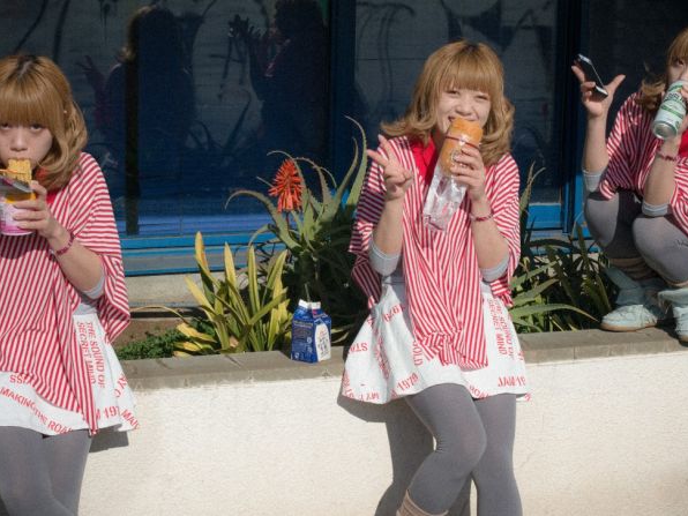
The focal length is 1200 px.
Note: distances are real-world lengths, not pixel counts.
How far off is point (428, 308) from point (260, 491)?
2.59 ft

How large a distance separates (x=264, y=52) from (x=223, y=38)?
23 cm

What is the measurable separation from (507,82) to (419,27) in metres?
0.68

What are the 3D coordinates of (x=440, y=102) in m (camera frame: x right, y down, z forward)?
(0.29, -0.46, 3.59)

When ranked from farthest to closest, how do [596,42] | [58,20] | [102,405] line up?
[596,42]
[58,20]
[102,405]

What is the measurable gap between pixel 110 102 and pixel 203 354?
7.26ft

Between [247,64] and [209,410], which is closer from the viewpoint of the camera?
[209,410]

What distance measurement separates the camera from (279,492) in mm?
3783

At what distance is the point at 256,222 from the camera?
630 centimetres

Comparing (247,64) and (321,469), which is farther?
(247,64)

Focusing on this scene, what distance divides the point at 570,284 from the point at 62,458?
220cm

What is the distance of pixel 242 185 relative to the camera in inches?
247

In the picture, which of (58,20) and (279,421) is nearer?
(279,421)

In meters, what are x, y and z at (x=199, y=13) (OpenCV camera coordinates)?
(-0.73, -1.23, 6.03)

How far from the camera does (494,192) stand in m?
3.70

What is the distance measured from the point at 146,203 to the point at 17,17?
1097 millimetres

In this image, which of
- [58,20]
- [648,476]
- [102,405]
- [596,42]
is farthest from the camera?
[596,42]

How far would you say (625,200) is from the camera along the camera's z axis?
4.22 m

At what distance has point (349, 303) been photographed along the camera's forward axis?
14.2ft

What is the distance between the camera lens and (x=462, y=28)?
6.64 metres

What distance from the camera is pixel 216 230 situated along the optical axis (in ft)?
20.5

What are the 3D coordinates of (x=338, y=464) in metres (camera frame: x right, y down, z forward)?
(-0.02, 0.66, 3.83)

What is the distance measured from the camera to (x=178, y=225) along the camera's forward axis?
6.17 meters
